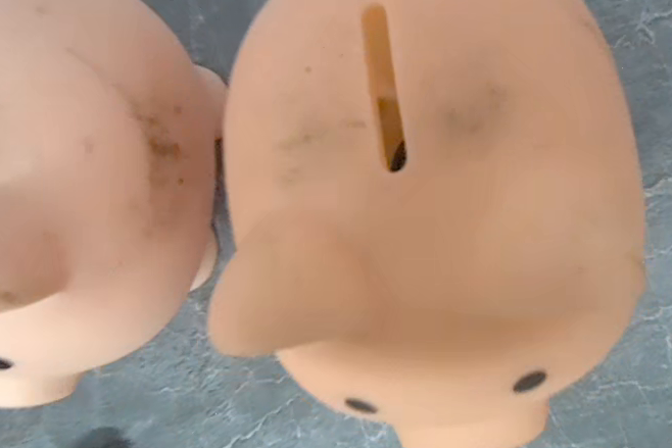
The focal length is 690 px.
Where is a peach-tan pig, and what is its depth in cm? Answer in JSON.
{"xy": [432, 176], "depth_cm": 12.8}
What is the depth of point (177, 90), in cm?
19.5
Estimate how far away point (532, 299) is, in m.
0.127
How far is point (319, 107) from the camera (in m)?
0.134
